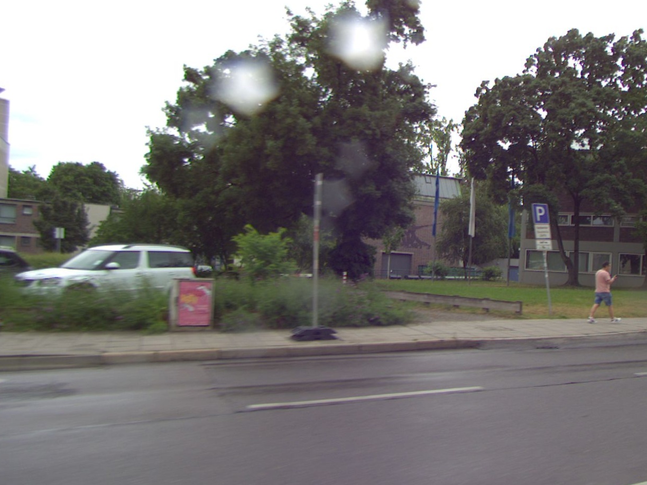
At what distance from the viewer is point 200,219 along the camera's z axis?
3003 cm

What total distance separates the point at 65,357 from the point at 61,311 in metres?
2.73

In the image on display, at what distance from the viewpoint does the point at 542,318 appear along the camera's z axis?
42.9 ft

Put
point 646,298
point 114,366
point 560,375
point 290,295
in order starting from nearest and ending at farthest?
point 560,375 → point 114,366 → point 290,295 → point 646,298

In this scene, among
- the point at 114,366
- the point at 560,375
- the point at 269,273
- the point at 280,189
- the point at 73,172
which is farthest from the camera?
the point at 73,172

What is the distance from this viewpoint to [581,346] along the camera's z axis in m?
10.1

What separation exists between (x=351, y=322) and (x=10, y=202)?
60303 millimetres

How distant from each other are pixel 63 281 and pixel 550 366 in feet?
30.5

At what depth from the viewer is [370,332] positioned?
34.8ft

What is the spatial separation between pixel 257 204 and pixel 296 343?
18.0 metres

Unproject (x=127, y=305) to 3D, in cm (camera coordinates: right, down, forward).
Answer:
(-379, 119, 1078)

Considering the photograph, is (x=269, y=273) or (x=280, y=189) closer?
(x=269, y=273)

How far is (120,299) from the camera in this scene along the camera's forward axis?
1114 cm

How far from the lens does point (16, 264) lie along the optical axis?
11.0 metres

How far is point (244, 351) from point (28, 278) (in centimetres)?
553

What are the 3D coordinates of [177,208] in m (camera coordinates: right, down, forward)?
(-8.09, -1.77, 31.07)

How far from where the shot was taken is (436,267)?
44.2 m

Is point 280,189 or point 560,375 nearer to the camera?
point 560,375

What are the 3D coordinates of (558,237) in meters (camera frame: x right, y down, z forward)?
(15.93, -0.39, 33.57)

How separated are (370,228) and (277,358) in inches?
644

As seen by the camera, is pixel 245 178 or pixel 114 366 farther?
pixel 245 178

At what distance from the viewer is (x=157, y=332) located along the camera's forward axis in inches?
404

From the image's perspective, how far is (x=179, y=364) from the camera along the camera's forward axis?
865 centimetres
